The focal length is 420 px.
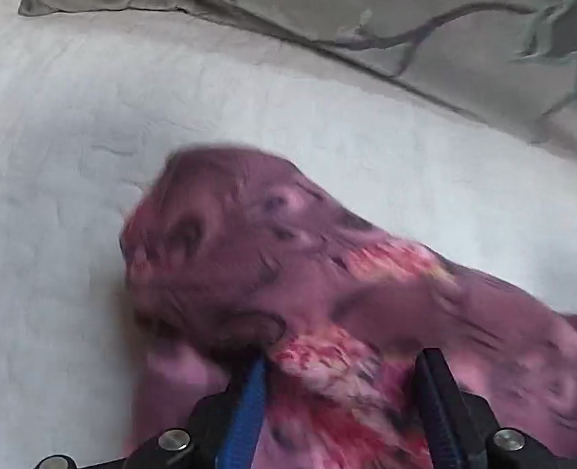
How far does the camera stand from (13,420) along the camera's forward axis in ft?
0.363

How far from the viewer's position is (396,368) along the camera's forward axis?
0.107 meters

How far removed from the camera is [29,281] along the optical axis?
0.433 feet

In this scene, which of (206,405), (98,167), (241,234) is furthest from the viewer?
(98,167)

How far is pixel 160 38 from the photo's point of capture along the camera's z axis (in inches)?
7.56

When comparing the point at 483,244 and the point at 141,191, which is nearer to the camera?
the point at 141,191

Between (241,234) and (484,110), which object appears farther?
(484,110)

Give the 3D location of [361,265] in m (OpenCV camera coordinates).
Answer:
(0.020, 0.009, 0.116)

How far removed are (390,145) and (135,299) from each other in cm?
14.0

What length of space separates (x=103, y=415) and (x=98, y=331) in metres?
0.029

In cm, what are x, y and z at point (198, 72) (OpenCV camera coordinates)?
(-4.5, -7.7, 19.0)

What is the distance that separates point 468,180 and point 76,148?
0.189 metres

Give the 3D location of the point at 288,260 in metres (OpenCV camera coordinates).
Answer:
(0.000, 0.007, 0.111)

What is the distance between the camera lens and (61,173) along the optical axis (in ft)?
0.498

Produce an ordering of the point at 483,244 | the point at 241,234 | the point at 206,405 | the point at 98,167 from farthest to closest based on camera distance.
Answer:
the point at 483,244 → the point at 98,167 → the point at 241,234 → the point at 206,405

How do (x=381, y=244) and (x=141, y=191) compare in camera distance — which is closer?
(x=381, y=244)

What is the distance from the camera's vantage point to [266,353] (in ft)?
0.339

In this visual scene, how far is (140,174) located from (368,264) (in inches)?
3.91

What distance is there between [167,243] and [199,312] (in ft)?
0.073

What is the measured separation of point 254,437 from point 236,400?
1.3 cm

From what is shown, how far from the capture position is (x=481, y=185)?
0.207 m

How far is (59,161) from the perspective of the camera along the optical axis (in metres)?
0.154

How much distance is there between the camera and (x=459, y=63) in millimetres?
206
